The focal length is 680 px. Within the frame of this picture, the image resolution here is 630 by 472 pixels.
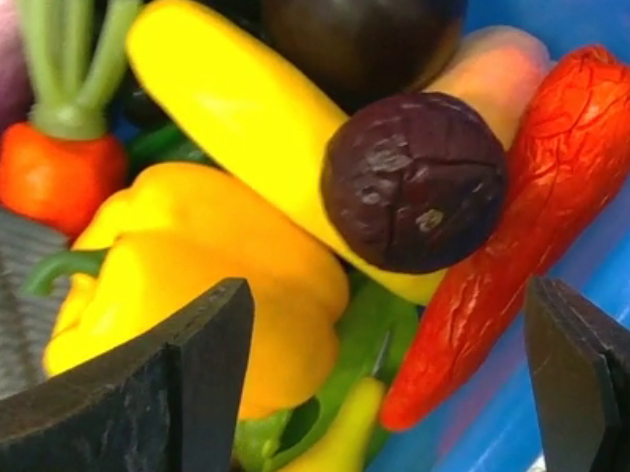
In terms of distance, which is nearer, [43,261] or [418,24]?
[418,24]

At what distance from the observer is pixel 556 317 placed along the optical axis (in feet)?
0.375

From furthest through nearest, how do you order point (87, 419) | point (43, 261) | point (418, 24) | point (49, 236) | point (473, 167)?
1. point (49, 236)
2. point (43, 261)
3. point (418, 24)
4. point (473, 167)
5. point (87, 419)

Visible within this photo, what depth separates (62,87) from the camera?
0.788ft

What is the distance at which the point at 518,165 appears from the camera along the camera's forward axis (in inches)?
7.40

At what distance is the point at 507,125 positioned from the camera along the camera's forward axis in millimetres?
198

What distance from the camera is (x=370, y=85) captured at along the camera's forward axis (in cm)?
20.4

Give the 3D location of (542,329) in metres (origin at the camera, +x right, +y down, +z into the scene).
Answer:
(0.043, 0.018, 0.125)

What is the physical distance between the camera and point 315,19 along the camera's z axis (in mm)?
198

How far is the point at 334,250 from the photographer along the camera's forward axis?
222 millimetres

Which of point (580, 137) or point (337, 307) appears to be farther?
point (337, 307)

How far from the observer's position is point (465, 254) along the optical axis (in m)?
0.182

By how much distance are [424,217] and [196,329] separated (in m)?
0.077

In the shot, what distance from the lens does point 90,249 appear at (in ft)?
0.720

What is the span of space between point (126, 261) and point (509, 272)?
4.19 inches

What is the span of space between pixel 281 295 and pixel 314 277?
0.045 ft

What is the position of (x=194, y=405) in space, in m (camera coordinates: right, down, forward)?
(-0.018, 0.027, 0.113)

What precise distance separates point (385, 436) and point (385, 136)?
0.124m

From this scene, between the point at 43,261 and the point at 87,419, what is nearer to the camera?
the point at 87,419

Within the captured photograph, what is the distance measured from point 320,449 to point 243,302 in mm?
116

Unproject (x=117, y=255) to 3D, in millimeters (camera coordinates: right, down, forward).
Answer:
(-51, 5, 191)

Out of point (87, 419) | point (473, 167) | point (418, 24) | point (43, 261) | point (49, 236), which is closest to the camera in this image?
point (87, 419)
